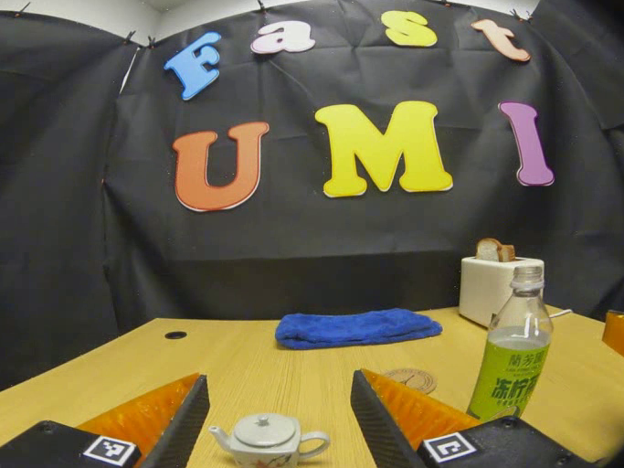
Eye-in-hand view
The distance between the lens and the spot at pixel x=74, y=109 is 66 cm.
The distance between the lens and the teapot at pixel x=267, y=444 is 16 cm.
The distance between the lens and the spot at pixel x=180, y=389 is 11 cm.
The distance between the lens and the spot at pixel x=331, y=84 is 75 cm.
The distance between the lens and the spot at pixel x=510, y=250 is 50 cm.
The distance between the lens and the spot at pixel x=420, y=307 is 69 cm.
